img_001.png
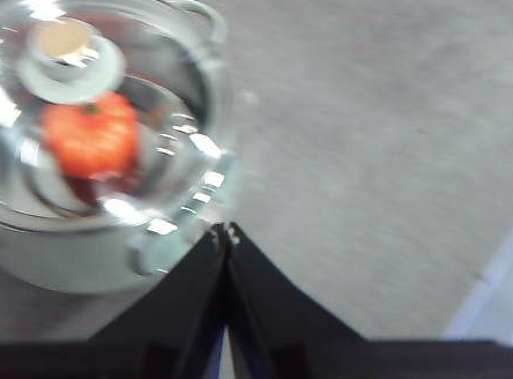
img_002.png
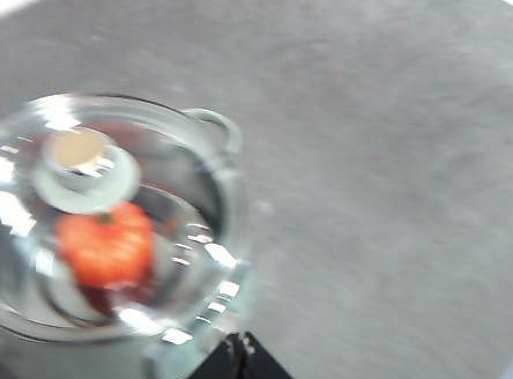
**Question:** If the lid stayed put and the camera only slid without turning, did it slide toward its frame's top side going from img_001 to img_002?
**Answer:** yes

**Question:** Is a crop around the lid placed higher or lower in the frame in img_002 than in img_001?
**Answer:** lower

